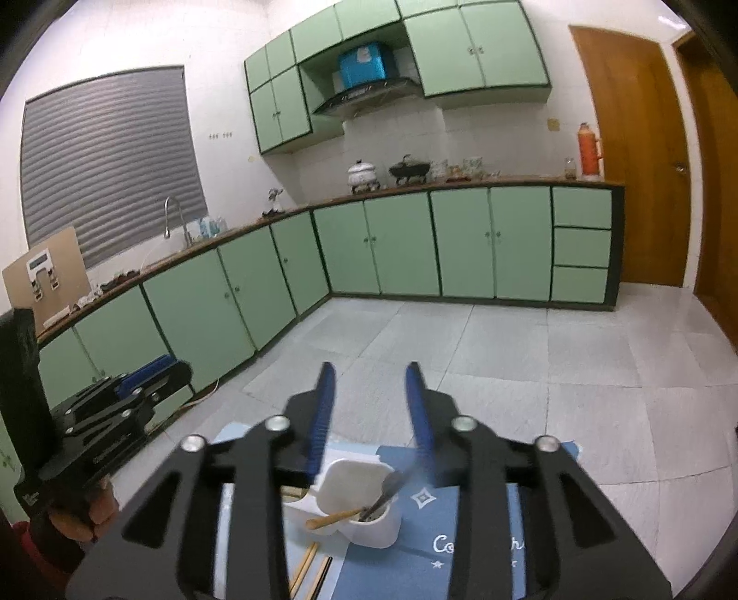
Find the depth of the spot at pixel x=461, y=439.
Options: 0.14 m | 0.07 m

0.07 m

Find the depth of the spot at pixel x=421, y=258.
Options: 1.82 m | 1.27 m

1.82 m

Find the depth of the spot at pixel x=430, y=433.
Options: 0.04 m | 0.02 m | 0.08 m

0.08 m

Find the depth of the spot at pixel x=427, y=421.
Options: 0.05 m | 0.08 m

0.08 m

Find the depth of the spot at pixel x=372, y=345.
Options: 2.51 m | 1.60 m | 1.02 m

1.60 m

